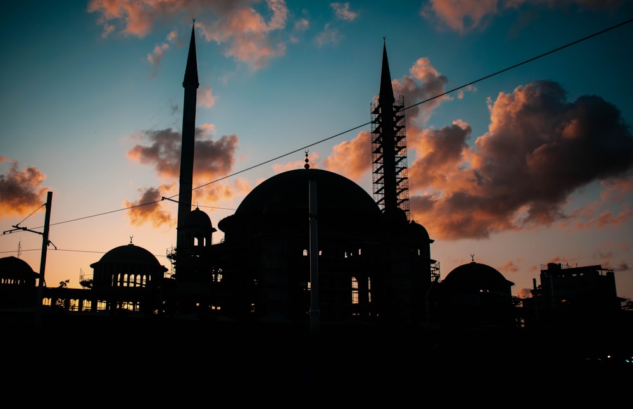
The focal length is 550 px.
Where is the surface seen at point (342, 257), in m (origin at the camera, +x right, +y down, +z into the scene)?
(2.54, 5.30, 54.09)

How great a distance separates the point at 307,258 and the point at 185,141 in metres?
23.9

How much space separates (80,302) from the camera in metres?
59.4

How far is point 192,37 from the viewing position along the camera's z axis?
7400 cm

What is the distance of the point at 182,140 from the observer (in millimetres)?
66125

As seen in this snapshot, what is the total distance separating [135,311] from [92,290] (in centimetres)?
465

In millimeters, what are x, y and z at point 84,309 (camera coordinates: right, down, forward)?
(-24936, 11328, 58625)

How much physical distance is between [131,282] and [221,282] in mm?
17387

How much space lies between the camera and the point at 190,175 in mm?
64688

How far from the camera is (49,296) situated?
167 feet

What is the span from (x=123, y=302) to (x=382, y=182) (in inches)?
1389

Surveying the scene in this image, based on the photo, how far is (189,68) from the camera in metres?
70.6

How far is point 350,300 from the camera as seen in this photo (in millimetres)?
54031

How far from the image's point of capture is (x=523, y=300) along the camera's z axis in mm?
69250

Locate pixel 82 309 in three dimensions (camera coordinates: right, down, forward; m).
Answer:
(-24.89, 11.21, 58.03)

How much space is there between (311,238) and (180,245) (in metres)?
42.9

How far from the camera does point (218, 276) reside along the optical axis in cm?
6378
